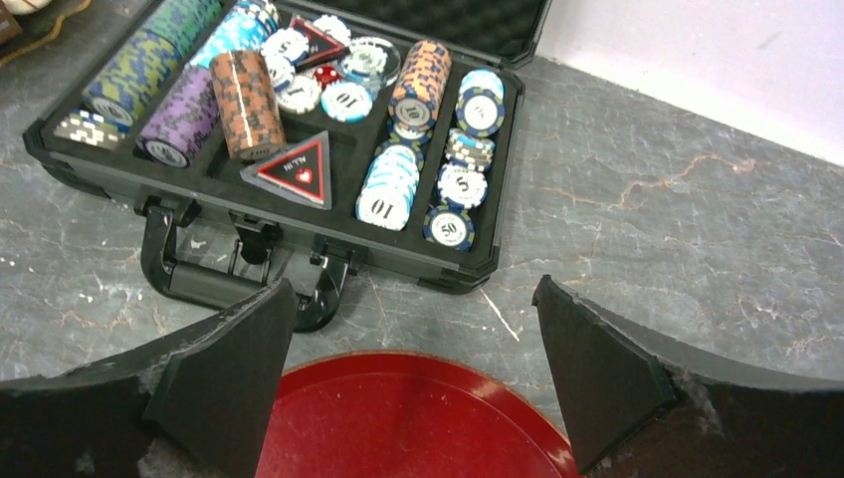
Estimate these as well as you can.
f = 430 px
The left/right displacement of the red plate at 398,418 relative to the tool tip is 13 millimeters to the left.
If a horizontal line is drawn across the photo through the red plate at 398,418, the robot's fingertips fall above it.
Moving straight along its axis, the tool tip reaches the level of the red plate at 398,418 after 7 millimeters.
